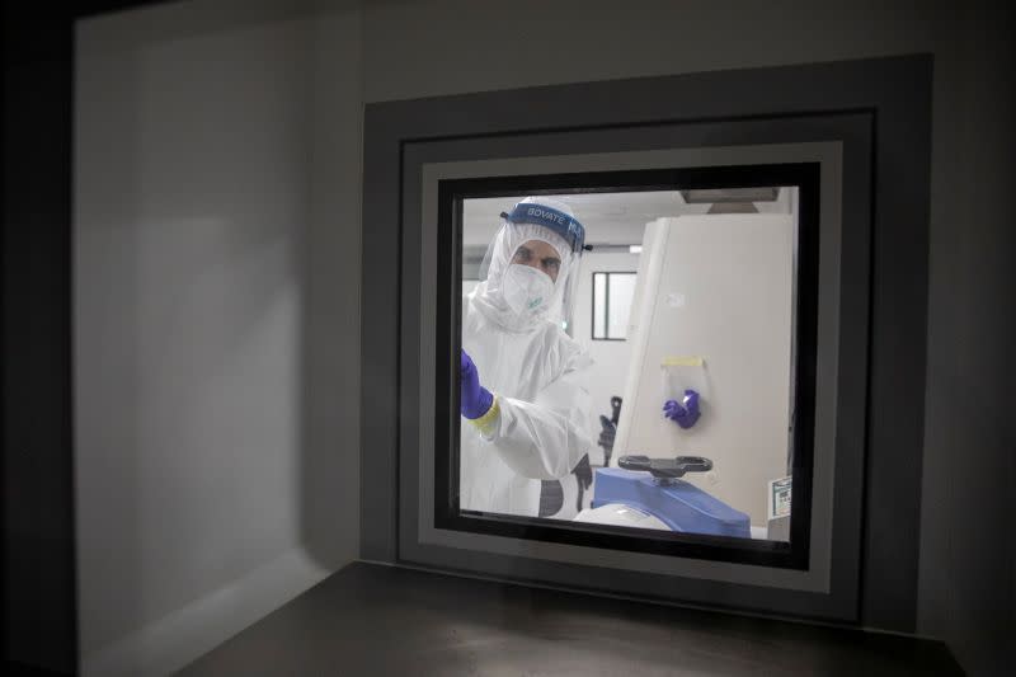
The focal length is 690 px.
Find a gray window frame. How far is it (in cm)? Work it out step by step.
Position in the image: (864, 310)
Endpoints: (366, 249), (925, 346)
Apparent span = √((925 - 366)² + (346 - 249)²) = 567 px
Actual span ≈ 82.1 cm
Distance from the camera = focal length · actual span / apparent span = 690 · 82.1 / 567 = 99.9 cm
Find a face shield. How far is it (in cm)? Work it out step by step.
Position in the image: (532, 264)
Endpoints: (513, 328), (553, 200)
Apparent span = √((553 - 513)² + (328 - 200)²) = 134 px
Actual span ≈ 36.4 cm
Distance from the camera = focal length · actual span / apparent span = 690 · 36.4 / 134 = 187.4 cm
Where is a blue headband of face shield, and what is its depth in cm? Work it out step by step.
Position in the image: (549, 221)
Endpoints: (501, 212), (584, 236)
Apparent span = √((584 - 501)² + (236 - 212)²) = 86 px
Actual span ≈ 23.7 cm
Distance from the camera = focal length · actual span / apparent span = 690 · 23.7 / 86 = 190.2 cm
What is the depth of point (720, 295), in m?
2.00
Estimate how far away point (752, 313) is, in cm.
194.6
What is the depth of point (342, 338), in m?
1.18
